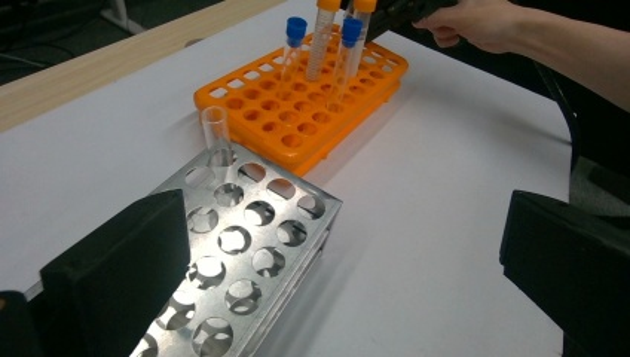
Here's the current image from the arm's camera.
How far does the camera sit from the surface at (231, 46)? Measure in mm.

Close to 444 millimeters.

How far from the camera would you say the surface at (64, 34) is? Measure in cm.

Close to 150.6 centimeters.

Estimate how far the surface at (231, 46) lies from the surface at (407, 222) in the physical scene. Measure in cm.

Around 33.2 centimeters.

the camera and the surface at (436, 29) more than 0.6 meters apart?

no

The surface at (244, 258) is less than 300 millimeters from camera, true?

yes

